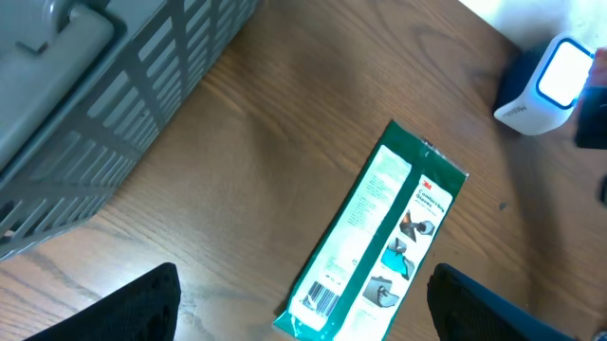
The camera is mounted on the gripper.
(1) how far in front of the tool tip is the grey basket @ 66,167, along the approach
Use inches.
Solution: 2.6 inches.
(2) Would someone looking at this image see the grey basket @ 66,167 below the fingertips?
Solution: No.
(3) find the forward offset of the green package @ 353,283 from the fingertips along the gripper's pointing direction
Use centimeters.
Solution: 20.4 centimeters.
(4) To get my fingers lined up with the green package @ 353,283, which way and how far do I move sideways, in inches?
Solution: Right 2.3 inches.
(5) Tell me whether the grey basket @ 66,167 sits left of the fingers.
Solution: Yes.
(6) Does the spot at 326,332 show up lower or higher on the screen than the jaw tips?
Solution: Lower.
